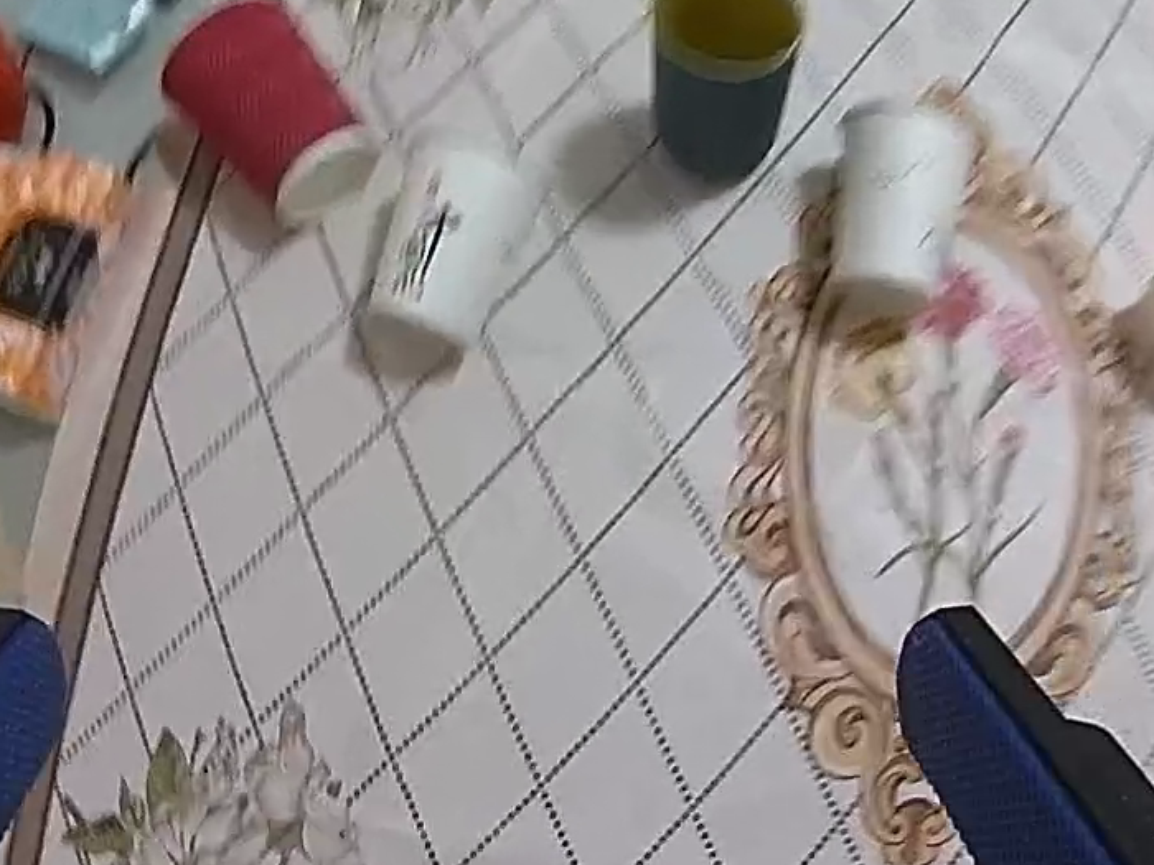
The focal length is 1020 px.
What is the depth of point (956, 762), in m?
0.10
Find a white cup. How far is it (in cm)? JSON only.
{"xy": [444, 262], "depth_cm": 45.8}
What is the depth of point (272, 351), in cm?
51.4
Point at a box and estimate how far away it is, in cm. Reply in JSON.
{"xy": [12, 287], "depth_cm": 48.9}
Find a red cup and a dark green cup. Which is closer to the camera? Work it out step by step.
Red cup: at (262, 109), depth ~ 49.6 cm
Dark green cup: at (724, 89), depth ~ 44.0 cm
Depths: 44.0 < 49.6
Answer: dark green cup
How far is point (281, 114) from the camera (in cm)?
49.5
